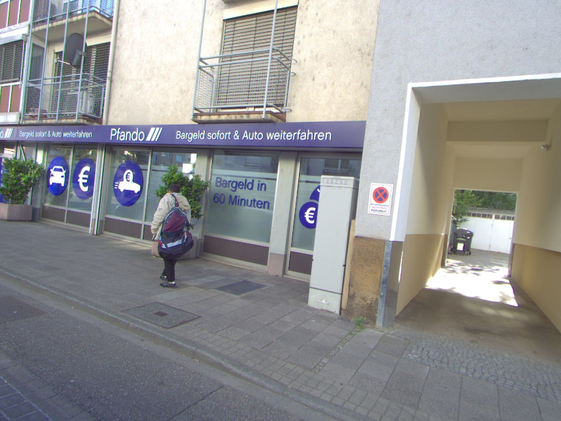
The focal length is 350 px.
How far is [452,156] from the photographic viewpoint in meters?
11.3

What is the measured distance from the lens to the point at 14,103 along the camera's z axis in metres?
11.3

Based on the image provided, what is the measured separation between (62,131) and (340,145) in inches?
331

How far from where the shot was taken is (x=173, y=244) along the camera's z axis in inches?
202

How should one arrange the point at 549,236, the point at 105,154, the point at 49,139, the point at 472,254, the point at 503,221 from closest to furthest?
the point at 549,236 → the point at 105,154 → the point at 49,139 → the point at 472,254 → the point at 503,221

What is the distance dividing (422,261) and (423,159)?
2.24 m

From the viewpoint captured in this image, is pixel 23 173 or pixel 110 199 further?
pixel 23 173

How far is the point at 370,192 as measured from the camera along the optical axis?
4.66 meters

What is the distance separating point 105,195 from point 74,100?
268 centimetres

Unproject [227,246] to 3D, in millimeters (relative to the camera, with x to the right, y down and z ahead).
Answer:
(-1157, 755, 7654)

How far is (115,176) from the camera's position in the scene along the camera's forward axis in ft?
31.8

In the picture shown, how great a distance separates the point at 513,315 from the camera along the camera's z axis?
6129 mm

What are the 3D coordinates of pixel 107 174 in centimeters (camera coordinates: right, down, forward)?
(-482, -96, 984)

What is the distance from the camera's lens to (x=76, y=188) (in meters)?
10.6

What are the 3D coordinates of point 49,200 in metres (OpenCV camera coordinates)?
(-7.81, -0.31, 11.96)

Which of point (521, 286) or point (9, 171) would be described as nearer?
point (521, 286)

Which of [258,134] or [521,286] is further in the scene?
[521,286]

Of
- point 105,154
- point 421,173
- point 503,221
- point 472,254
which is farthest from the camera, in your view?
point 503,221

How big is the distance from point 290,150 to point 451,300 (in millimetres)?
4330

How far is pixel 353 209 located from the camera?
4941mm

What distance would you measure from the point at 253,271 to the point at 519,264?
355 inches

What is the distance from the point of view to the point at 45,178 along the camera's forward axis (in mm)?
11399

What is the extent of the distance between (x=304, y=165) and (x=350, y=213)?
2.52 m
